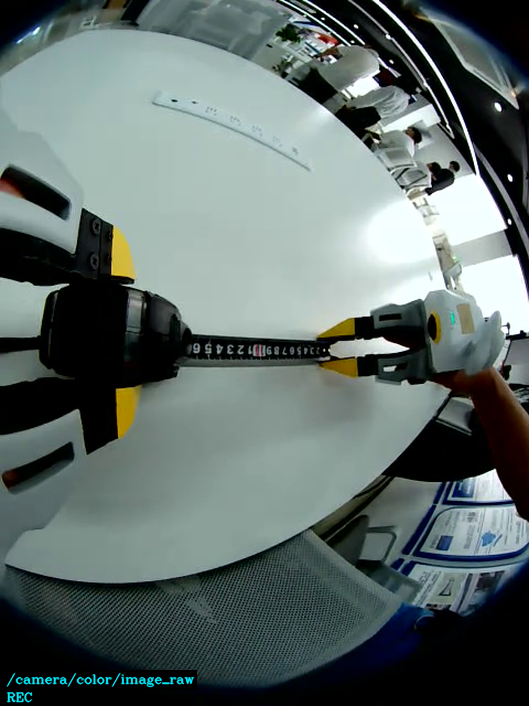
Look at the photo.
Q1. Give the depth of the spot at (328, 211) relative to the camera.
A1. 34.0 cm

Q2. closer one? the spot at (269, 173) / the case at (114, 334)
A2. the case at (114, 334)

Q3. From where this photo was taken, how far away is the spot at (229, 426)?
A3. 19.2 cm

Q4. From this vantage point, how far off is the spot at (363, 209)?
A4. 44.6 cm

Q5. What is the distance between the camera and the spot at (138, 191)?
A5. 17.0 cm

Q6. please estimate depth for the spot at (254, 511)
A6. 19.0 cm

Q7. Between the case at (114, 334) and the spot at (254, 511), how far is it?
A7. 21.6 cm

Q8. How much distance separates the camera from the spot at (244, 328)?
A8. 21.3 cm

